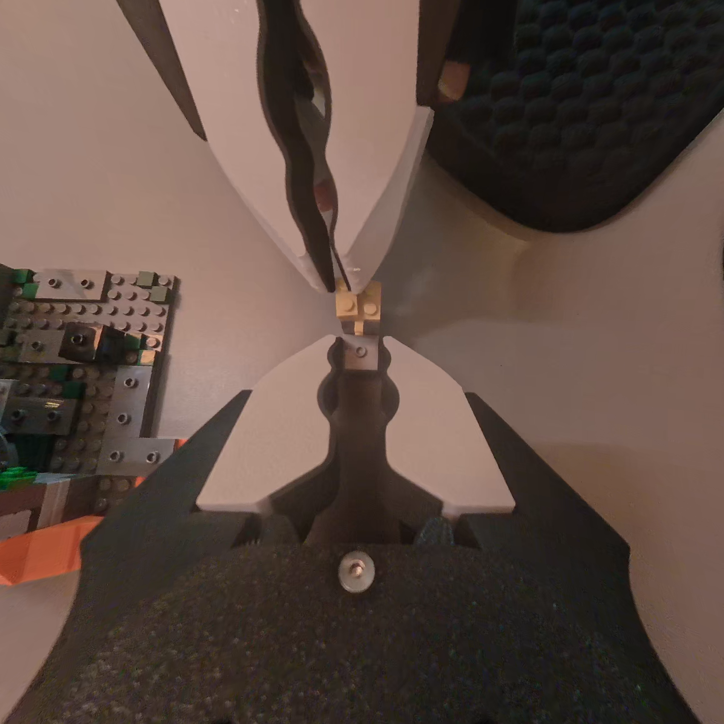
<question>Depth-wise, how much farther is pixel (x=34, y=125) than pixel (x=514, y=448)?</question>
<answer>Approx. 105 millimetres.</answer>
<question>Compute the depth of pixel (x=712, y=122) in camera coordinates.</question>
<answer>Approx. 171 millimetres.</answer>
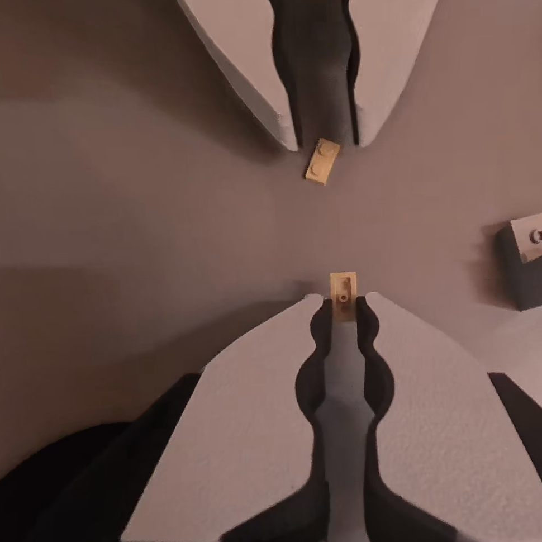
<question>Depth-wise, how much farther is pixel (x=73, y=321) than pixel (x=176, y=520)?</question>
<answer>Approx. 116 millimetres.</answer>
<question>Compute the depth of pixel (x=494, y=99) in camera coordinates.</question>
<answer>Approx. 174 millimetres.</answer>
